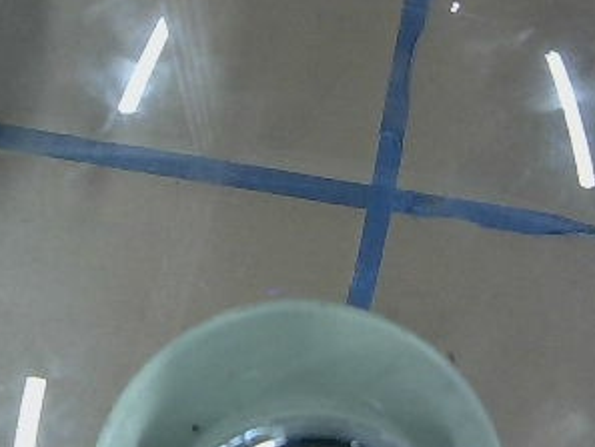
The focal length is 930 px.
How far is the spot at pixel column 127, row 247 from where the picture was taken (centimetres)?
Depth: 37.9 cm.
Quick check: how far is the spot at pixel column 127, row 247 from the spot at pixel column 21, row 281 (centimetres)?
Just about 4.6 cm.
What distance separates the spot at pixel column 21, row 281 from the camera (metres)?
The spot at pixel column 21, row 281 sits about 0.379 m away.
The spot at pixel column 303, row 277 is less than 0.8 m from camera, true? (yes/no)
Yes.
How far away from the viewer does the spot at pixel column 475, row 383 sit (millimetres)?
About 396 mm from the camera.
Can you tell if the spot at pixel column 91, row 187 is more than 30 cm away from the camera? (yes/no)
Yes.
